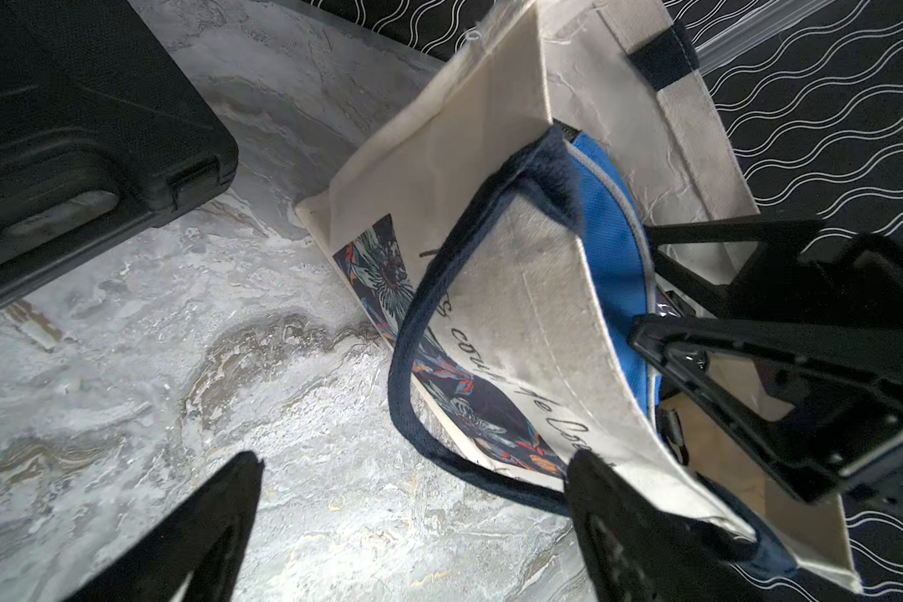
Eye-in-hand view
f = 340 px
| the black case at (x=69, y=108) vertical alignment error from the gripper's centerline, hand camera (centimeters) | 8.4 up |
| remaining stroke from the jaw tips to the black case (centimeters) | 14.5 |
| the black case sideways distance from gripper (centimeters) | 19.1 left |
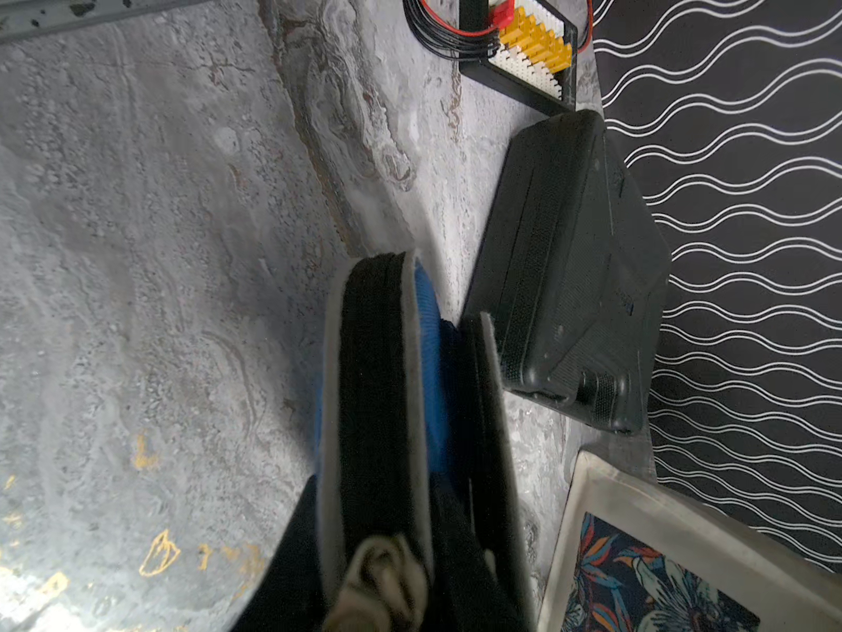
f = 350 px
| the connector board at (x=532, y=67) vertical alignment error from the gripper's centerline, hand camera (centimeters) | 11.8 up |
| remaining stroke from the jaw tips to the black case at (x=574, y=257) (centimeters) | 15.8 |
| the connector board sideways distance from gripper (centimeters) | 11.9 right |
